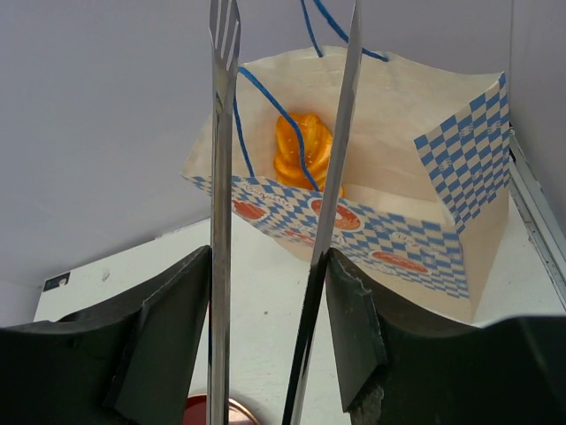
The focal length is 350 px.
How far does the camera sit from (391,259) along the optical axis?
13.08 inches

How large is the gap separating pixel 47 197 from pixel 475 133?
707mm

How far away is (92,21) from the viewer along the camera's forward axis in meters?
0.384

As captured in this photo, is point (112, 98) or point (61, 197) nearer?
point (112, 98)

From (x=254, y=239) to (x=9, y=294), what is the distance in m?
0.752

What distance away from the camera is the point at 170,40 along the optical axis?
409mm

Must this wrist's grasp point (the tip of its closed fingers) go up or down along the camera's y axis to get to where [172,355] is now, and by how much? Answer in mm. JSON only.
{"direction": "down", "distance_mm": 22}

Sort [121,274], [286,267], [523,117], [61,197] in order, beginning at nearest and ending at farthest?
[523,117], [286,267], [61,197], [121,274]

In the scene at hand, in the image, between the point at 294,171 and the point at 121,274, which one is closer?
the point at 294,171

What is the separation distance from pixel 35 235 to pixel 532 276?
92.0cm

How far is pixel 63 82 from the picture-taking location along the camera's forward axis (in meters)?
0.445

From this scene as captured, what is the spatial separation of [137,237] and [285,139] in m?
0.506

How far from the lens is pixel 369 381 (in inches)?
2.98

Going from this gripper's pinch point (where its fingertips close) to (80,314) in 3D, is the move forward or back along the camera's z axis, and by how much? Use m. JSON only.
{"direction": "back", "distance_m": 0.071}

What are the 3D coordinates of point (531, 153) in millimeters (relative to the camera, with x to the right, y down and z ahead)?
(341, -88, 471)

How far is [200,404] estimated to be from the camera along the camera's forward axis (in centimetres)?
54.9

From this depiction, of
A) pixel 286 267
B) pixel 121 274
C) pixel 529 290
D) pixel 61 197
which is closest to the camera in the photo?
pixel 529 290

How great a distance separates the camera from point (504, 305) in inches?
16.43

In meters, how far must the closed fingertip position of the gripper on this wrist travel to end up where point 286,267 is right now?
0.446

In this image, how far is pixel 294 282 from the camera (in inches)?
22.51

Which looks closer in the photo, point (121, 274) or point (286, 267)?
point (286, 267)

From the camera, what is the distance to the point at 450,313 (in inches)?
16.78

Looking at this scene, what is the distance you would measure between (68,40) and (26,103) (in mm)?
131

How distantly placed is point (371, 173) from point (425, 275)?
19.5 cm

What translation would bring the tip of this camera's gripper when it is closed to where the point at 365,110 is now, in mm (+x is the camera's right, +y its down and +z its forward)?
(101, -140, 248)

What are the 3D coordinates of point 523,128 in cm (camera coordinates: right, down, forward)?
(33.1, -12.3, 47.3)

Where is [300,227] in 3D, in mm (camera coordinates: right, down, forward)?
(18, 11, 364)
